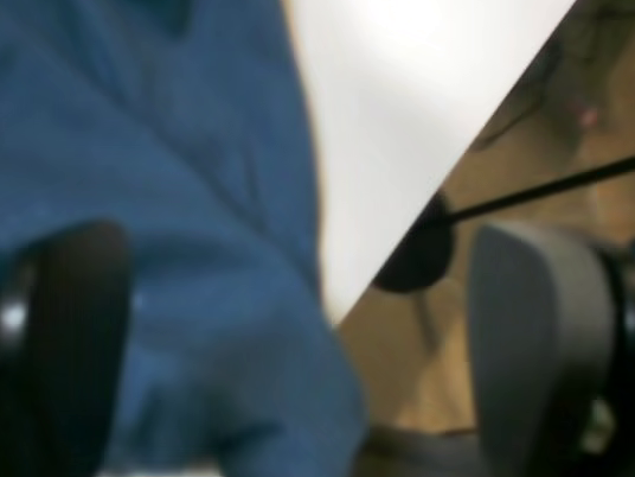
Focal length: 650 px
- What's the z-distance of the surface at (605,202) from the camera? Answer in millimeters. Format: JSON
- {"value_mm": 1459}
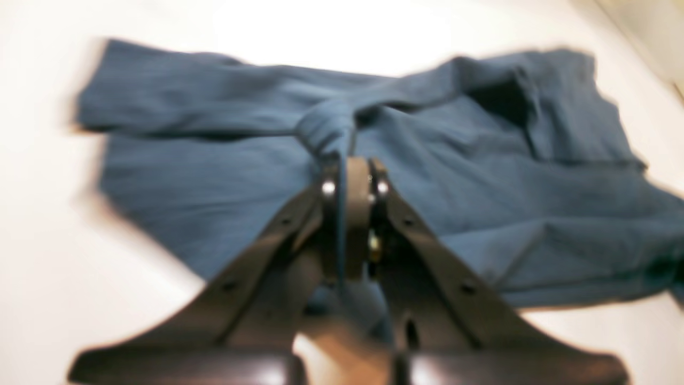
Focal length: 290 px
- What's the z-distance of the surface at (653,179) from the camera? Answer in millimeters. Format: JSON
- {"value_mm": 321}
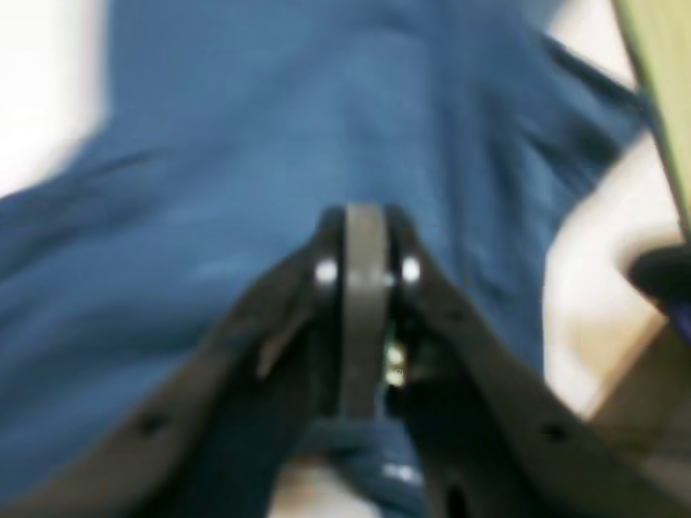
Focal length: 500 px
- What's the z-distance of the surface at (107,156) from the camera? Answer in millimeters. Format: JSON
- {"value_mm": 228}
